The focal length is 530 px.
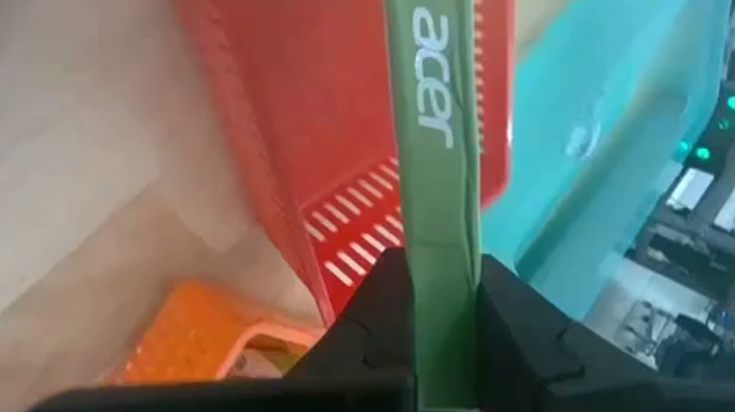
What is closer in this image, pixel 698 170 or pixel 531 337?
pixel 531 337

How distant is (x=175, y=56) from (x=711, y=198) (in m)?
3.337

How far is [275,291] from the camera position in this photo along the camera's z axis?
25.2 centimetres

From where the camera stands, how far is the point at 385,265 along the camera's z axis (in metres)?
0.098

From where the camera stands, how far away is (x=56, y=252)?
0.566 feet

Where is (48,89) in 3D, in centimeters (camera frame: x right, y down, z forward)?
(-9.0, -3.3, 15.2)

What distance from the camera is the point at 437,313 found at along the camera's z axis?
0.085 m

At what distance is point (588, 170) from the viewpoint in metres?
0.460

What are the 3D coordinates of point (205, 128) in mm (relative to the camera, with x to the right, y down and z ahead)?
(-58, -28, 191)

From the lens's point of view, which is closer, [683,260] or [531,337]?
[531,337]

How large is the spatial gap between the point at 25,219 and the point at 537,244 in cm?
37.6

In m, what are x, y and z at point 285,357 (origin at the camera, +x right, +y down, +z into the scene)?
(-0.030, 0.056, 0.199)

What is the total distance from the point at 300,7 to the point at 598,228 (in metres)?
0.339

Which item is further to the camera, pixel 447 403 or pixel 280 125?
pixel 280 125

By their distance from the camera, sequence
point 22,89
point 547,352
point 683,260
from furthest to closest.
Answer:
point 683,260 → point 22,89 → point 547,352

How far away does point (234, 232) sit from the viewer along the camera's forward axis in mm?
221

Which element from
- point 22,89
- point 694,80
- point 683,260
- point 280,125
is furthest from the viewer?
point 683,260

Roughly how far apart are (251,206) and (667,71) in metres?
0.380

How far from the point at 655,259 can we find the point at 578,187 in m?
3.047

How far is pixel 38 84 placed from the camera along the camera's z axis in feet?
0.489

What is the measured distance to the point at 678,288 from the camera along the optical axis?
3.080 m

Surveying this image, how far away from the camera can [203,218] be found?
207 mm

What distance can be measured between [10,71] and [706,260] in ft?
10.784
